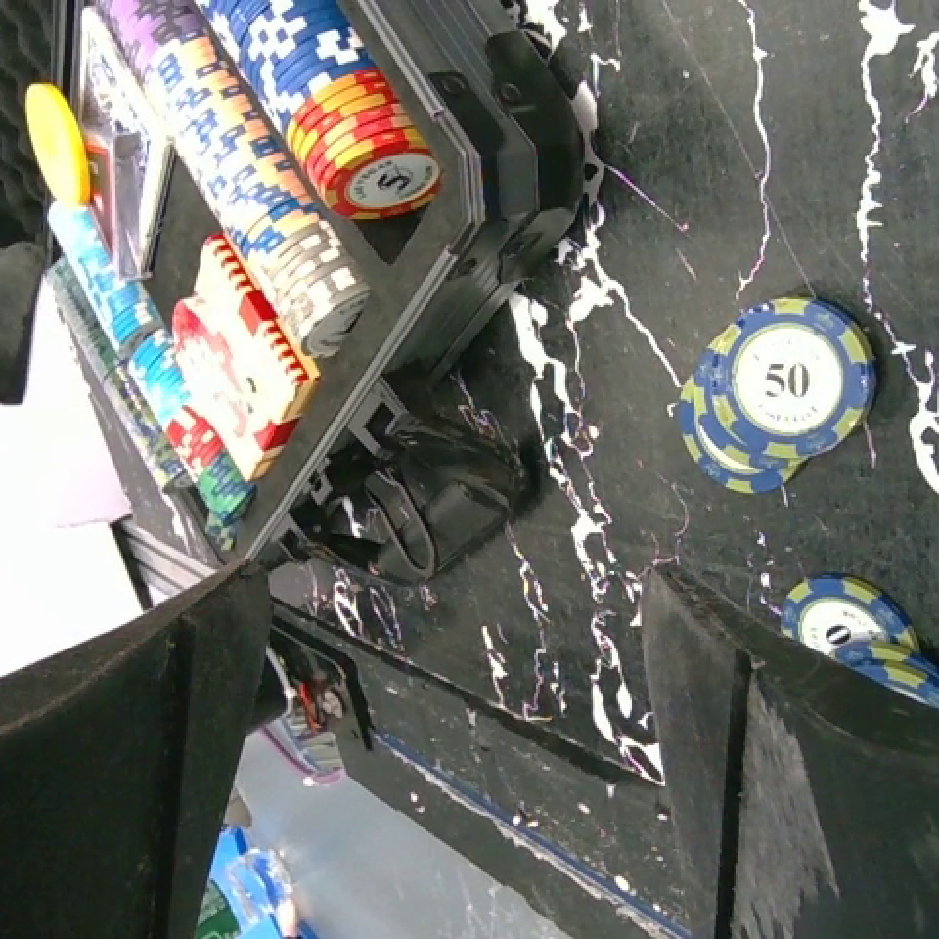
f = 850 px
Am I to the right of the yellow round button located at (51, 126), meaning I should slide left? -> yes
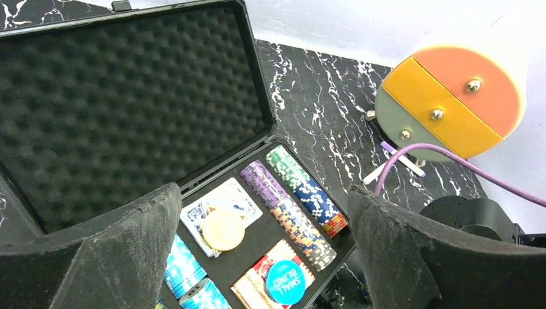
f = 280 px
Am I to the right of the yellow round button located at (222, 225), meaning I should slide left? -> yes
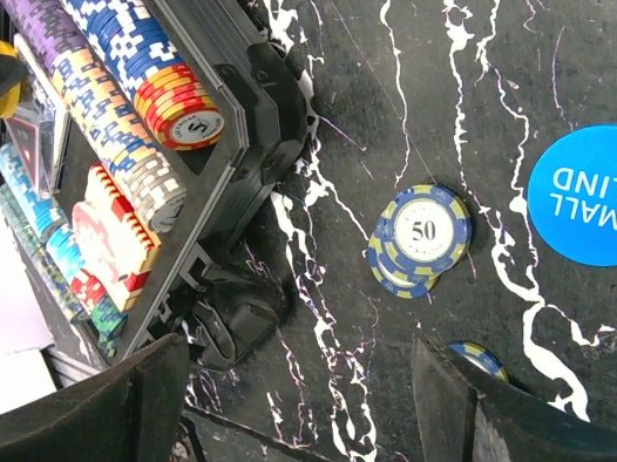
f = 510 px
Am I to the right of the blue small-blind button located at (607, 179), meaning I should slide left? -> no
